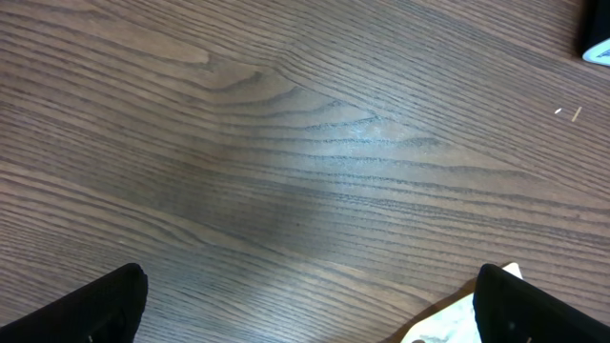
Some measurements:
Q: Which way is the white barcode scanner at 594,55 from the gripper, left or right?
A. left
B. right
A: B
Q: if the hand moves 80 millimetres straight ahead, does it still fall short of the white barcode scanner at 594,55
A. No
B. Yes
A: B
